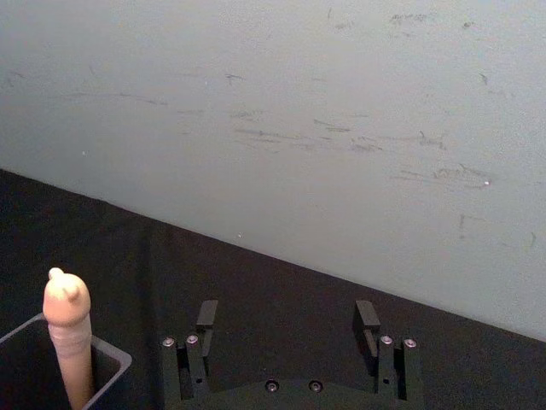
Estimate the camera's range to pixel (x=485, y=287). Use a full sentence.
The picture puts pixel (x=485, y=287) at a depth of 35.3 cm.

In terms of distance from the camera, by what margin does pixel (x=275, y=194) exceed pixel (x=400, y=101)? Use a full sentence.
The depth of pixel (x=275, y=194) exceeds that of pixel (x=400, y=101) by 9.8 cm.

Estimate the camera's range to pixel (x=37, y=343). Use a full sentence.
From the lens, pixel (x=37, y=343) is about 17.3 cm away.

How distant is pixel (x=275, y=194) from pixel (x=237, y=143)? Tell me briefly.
Straight-line distance, pixel (x=237, y=143) to pixel (x=275, y=194): 7.7 cm.

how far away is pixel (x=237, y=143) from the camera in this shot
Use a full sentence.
From the look of it, pixel (x=237, y=143) is 40.9 cm from the camera.

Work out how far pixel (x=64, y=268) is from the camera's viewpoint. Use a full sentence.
Pixel (x=64, y=268) sits 39.5 cm from the camera.

